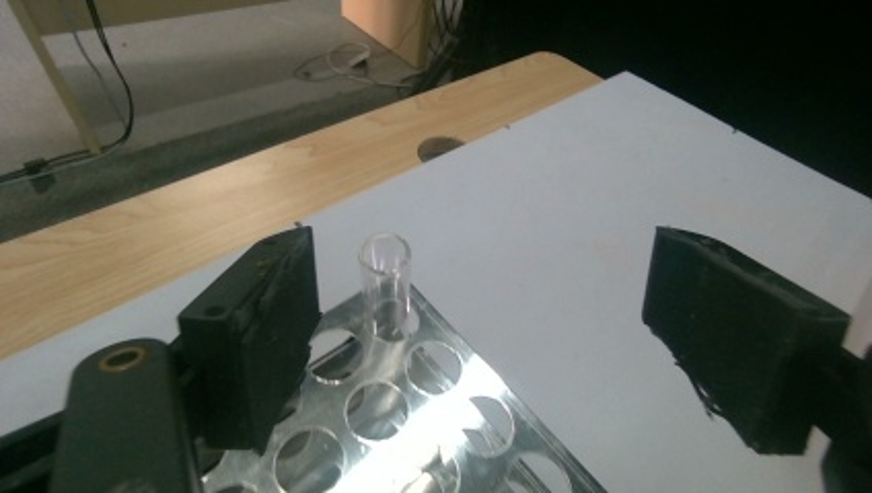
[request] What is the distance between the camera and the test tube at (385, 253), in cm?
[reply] 13 cm.
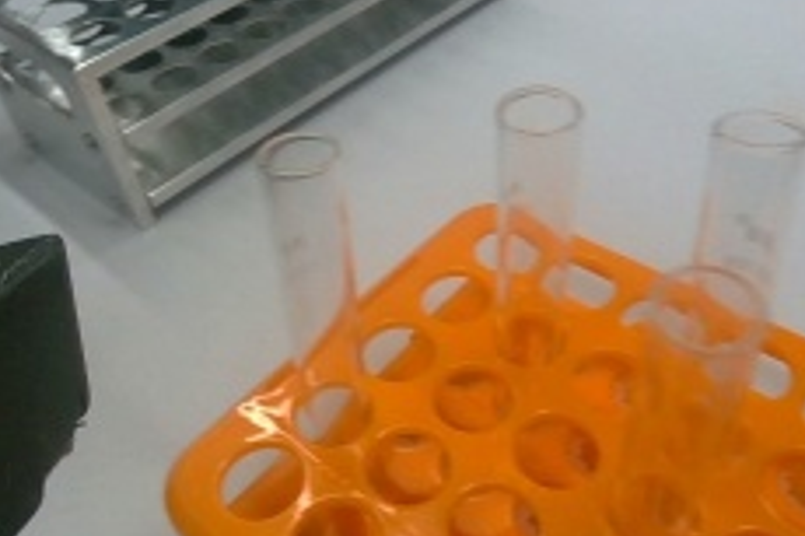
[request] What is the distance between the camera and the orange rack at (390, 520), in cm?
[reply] 15 cm.
